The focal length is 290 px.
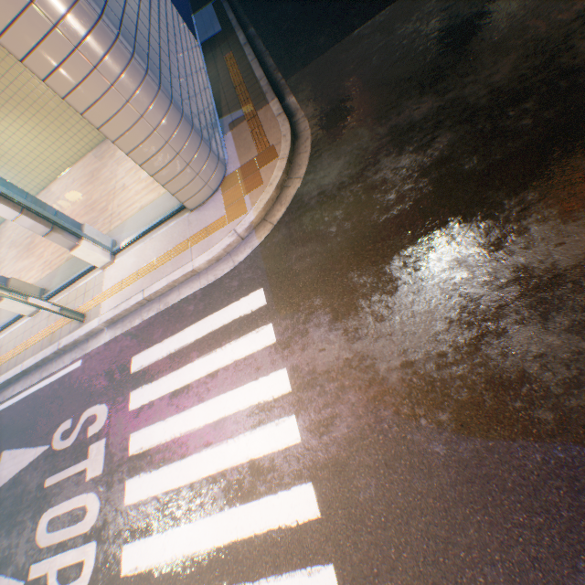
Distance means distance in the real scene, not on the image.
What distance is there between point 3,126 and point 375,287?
1463 cm

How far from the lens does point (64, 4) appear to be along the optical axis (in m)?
3.98

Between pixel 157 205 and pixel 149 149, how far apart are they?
2.43 metres

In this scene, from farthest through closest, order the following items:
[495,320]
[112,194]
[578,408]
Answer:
[112,194], [495,320], [578,408]

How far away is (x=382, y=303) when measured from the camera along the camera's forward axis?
406 centimetres

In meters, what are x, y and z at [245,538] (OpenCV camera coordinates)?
(-0.58, 3.03, 3.60)

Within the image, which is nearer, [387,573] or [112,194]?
[387,573]

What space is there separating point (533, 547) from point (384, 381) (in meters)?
1.83

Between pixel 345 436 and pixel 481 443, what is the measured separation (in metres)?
1.43

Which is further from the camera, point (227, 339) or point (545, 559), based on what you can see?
point (227, 339)

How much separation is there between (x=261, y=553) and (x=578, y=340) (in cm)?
420

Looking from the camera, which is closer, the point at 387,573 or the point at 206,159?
the point at 387,573

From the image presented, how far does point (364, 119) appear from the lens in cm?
579

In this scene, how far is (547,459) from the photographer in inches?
107

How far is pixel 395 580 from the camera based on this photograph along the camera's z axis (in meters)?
2.85

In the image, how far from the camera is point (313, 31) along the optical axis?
823 cm

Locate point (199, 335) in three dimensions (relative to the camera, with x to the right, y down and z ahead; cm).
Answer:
(-170, 80, 536)

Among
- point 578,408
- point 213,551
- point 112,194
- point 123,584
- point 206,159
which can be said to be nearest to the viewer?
point 578,408

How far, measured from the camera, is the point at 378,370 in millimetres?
3717

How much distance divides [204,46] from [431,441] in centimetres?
1459

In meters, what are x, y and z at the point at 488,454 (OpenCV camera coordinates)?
(1.96, 1.62, 2.92)

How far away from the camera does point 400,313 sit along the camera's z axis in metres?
3.89

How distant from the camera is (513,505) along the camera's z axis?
8.87 feet
